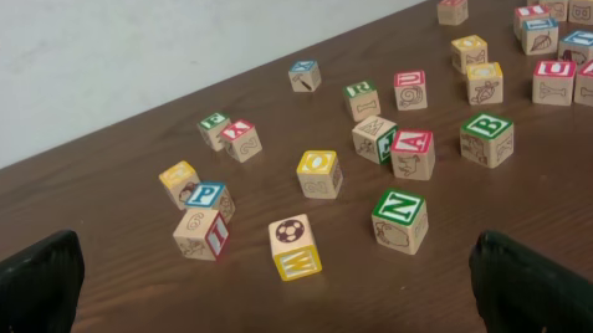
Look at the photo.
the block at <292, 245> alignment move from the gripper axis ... Right 15 mm, down 134 mm
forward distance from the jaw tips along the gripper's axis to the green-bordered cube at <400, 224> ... 138 mm
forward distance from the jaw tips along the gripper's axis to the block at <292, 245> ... 139 mm
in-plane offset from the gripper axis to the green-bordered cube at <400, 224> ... Right 86 mm, down 115 mm
